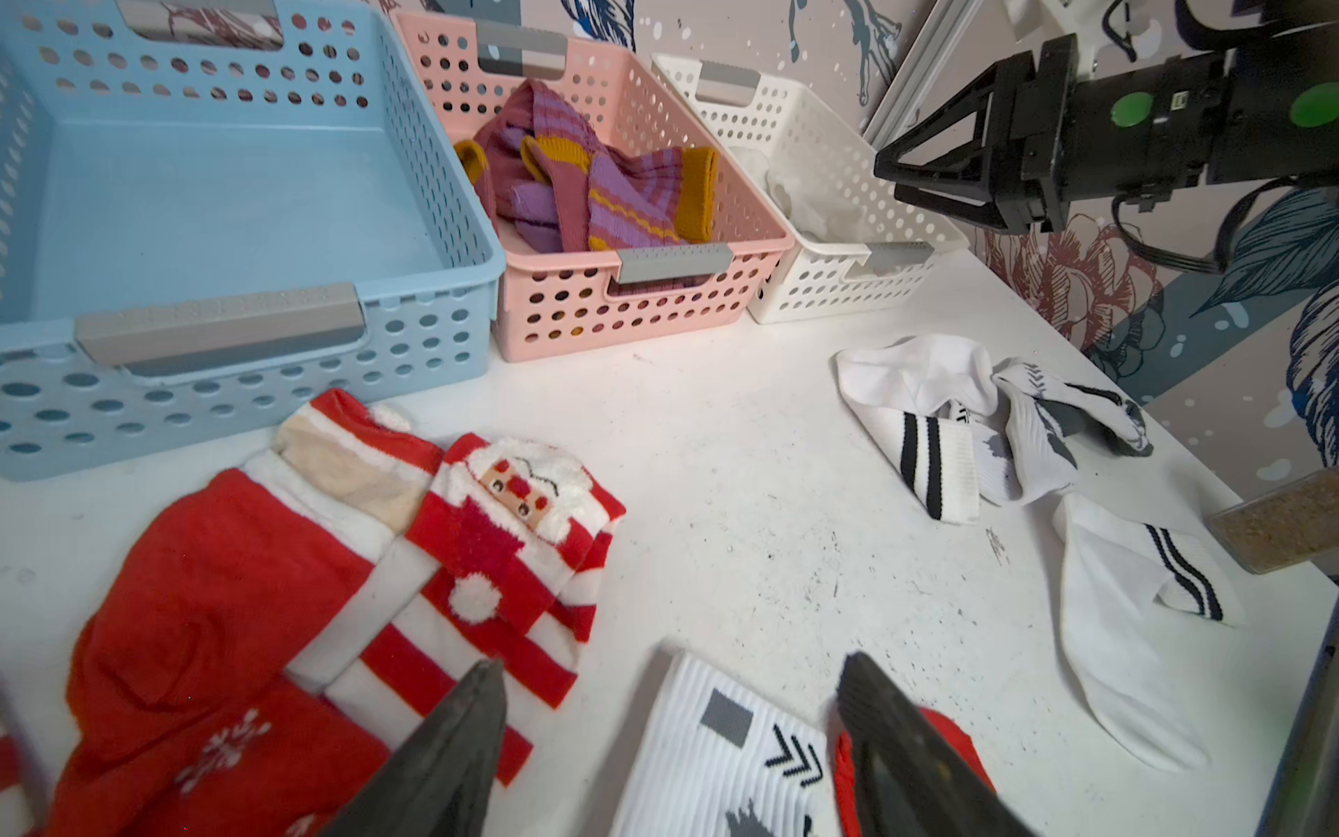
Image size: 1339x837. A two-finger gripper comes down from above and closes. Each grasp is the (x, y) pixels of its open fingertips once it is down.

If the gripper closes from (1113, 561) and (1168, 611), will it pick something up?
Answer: No

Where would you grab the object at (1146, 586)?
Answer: [[1097, 563], [1174, 604]]

